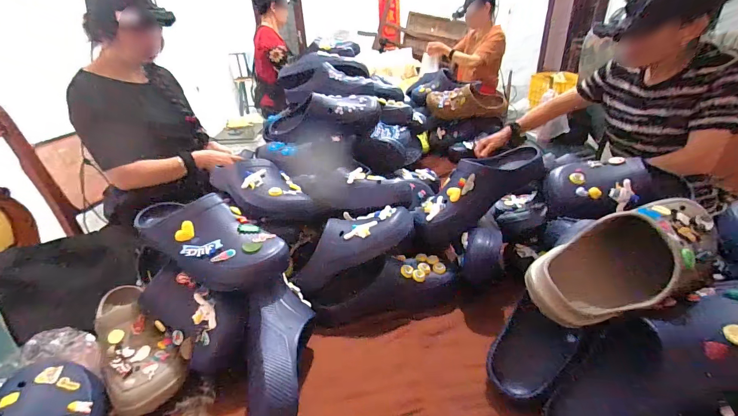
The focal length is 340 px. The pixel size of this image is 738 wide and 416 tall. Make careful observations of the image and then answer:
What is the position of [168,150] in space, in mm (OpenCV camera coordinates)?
(-716, -206, 1222)

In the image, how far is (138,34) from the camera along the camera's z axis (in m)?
1.023

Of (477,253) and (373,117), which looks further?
(373,117)

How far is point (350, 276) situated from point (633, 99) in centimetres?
96.2

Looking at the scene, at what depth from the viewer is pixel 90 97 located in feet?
3.442

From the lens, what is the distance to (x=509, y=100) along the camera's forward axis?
2.297 metres

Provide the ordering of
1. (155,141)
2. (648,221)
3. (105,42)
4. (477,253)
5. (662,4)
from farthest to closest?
1. (155,141)
2. (105,42)
3. (662,4)
4. (477,253)
5. (648,221)

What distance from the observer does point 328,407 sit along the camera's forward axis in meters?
0.498

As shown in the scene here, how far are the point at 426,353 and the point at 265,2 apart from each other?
2.124 m

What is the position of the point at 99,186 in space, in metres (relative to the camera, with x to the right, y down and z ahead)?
(-0.962, -0.076, 1.226)

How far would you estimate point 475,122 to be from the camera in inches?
47.24

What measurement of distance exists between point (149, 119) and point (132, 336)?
2.913 ft

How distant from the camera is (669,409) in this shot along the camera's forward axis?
15.05 inches

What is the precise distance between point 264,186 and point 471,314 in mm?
449

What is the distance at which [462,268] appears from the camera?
615 millimetres

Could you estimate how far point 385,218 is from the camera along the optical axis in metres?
0.629

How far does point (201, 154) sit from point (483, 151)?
37.00 inches

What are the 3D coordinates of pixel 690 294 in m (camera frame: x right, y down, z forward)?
(0.375, 0.101, 0.400)

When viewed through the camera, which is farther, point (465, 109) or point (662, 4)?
point (465, 109)

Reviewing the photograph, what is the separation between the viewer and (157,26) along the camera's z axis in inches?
41.38

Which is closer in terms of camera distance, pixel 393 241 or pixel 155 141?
pixel 393 241

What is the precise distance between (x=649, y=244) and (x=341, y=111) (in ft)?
2.118

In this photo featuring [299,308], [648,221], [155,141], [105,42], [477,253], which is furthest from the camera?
[155,141]
